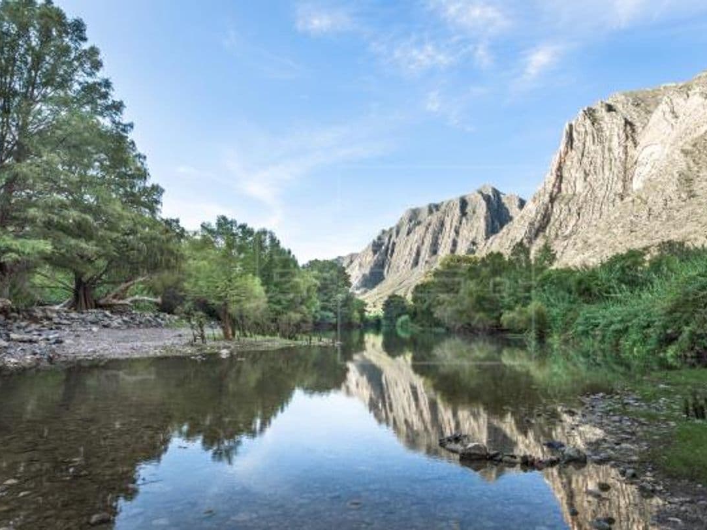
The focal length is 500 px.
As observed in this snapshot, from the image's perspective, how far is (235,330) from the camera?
6243 cm

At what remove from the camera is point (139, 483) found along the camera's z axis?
9838mm

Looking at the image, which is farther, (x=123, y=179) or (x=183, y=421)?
(x=123, y=179)

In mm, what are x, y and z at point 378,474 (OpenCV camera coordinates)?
(545, 4582, 10832)

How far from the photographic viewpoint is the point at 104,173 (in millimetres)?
46551

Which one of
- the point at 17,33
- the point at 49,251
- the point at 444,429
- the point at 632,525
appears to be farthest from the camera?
the point at 17,33

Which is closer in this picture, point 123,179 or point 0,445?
point 0,445

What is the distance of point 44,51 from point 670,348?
47437 millimetres

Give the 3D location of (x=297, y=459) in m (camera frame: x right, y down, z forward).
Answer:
(-1.36, 4.74, 12.13)

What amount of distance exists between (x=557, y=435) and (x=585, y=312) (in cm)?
3915

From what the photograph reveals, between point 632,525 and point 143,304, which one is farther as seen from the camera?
point 143,304

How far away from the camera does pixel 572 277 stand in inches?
2446

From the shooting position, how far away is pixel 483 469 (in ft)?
36.1

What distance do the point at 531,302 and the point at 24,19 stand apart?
2553 inches

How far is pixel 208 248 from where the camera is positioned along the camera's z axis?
61.1m

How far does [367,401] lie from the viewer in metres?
21.5

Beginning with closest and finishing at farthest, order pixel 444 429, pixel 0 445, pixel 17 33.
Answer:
1. pixel 0 445
2. pixel 444 429
3. pixel 17 33

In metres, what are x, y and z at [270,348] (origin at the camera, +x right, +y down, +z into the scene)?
(-8.04, 8.09, 48.56)

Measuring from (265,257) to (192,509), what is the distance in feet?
208

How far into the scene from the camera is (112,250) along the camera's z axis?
140 feet

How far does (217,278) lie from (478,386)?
103ft

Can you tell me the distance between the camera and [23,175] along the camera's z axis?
107 ft

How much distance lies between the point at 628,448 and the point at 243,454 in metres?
9.20
